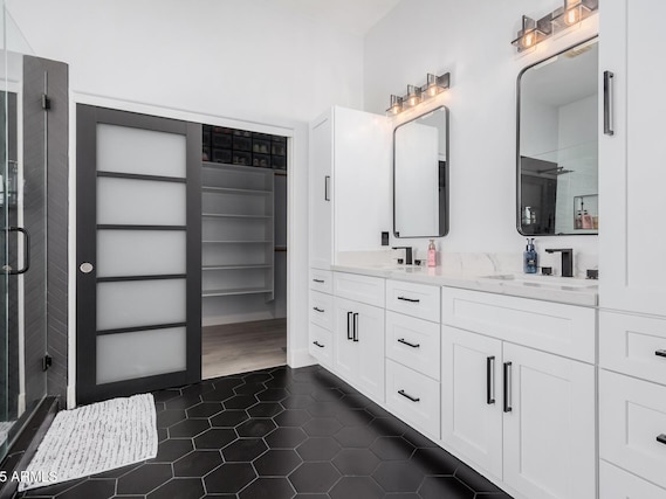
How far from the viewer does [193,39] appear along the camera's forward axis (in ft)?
9.74

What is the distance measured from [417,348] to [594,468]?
0.94 m

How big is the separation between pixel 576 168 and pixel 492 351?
1.06 meters

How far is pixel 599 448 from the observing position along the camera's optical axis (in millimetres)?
1214

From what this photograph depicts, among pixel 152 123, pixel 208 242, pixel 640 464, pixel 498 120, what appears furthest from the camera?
pixel 208 242

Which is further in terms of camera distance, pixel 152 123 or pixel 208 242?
pixel 208 242

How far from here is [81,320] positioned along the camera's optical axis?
265 cm

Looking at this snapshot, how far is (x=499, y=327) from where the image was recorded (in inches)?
61.8

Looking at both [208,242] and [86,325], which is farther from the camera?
[208,242]

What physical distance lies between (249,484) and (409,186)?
7.46 feet

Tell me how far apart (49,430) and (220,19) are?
3.11 meters

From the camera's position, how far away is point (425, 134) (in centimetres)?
286

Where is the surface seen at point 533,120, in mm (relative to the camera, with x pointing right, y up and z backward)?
(1137, 730, -2087)

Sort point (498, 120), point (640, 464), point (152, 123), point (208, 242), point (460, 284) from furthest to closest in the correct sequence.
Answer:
point (208, 242) > point (152, 123) > point (498, 120) > point (460, 284) > point (640, 464)

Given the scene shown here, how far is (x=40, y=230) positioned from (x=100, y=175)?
0.51 metres

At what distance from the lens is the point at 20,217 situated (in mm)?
2390

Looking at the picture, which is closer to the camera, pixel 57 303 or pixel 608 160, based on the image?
pixel 608 160

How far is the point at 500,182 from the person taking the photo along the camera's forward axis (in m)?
2.27

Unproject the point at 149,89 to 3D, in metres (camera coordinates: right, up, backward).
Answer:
(-1.34, 1.18, -2.82)

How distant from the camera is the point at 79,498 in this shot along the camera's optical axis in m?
1.70

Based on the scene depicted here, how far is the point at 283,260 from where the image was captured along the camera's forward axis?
17.4 feet

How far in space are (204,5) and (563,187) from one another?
294cm

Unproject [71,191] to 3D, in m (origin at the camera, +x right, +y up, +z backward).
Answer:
(-1.75, 0.39, -2.61)
